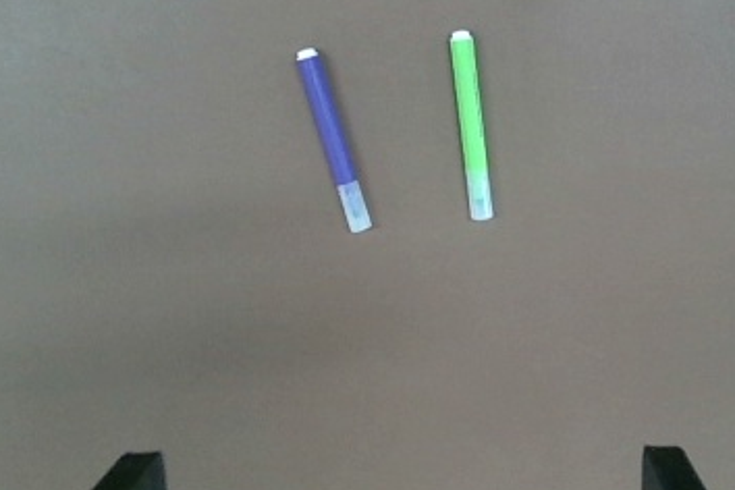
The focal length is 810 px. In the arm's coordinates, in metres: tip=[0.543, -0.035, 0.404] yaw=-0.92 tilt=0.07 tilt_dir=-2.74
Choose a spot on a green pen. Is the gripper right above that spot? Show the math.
Green pen: at (459, 46)
Where the gripper would land: (455, 158)
Error right in the image ≈ 0.004 m
Error up in the image ≈ 0.078 m
Image right, in the arm's axes = (cos(yaw), sin(yaw)) = (cos(-0.92), sin(-0.92)) = (0.606, -0.796)
Image up, in the arm's axes = (-sin(yaw), cos(yaw)) = (0.796, 0.606)
Move = error right · image right + error up · image up = 0.004 · (0.606, -0.796) + 0.078 · (0.796, 0.606) = (0.065, 0.044) m
New position = tip + move = (0.543, -0.035) + (0.065, 0.044) = (0.608, 0.009) m
Distance to move = √(0.065² + 0.044²) = 0.078 m
Lined up (within 0.02 m)? 0.078 ≥ 0.02, so no
